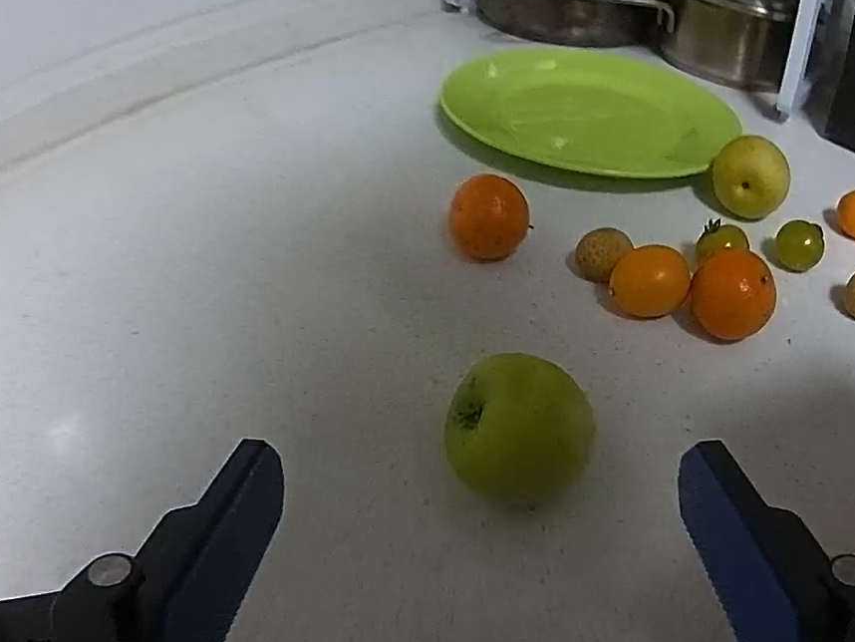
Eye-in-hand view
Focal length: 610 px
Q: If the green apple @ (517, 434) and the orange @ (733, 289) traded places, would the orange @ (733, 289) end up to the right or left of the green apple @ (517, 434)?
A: left
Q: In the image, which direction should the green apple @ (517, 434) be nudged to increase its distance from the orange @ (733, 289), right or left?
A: left
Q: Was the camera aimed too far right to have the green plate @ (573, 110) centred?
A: no
